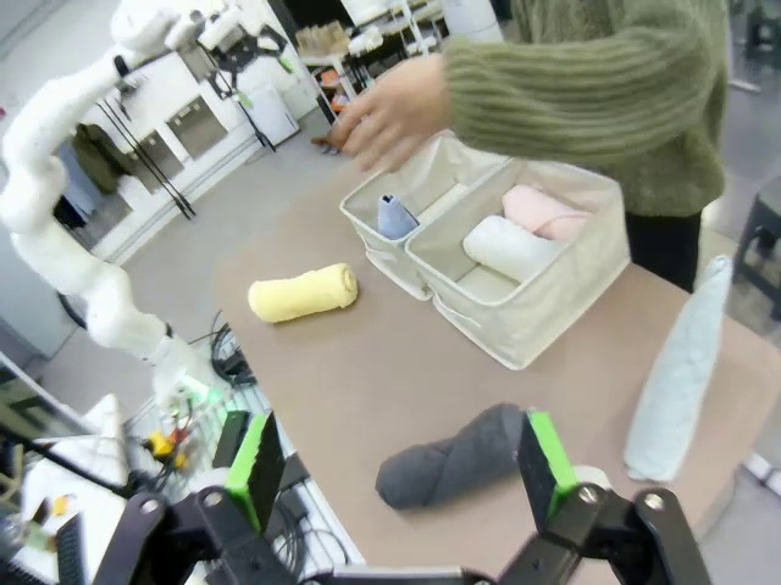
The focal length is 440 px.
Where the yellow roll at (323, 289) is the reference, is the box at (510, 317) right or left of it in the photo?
Right
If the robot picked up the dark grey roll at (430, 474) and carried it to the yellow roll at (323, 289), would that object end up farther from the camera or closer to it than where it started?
Farther
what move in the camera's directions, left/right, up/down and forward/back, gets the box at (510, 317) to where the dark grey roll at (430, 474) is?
10.3 cm left, 18.3 cm down and 4.6 cm back
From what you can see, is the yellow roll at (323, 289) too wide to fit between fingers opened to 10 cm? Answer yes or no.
No
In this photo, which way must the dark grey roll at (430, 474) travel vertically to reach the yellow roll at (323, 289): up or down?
Up
